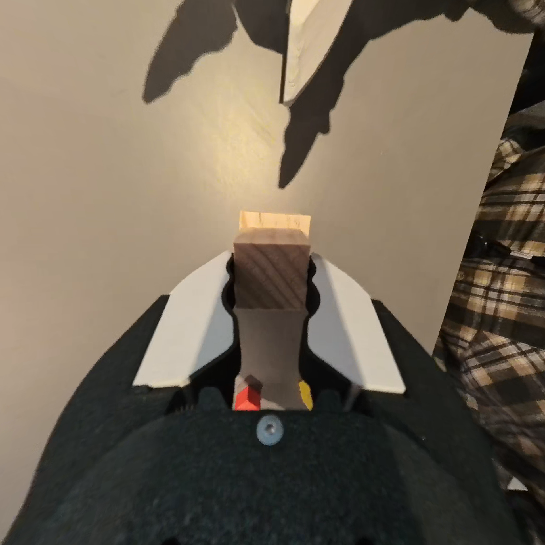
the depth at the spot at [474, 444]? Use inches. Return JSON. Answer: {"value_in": 2.0}
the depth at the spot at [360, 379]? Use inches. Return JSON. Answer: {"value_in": 2.5}
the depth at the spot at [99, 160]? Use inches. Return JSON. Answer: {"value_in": 7.5}
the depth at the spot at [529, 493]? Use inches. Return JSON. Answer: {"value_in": 9.1}
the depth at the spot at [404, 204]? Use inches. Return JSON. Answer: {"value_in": 8.3}
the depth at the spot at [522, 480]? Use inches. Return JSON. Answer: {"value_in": 9.1}
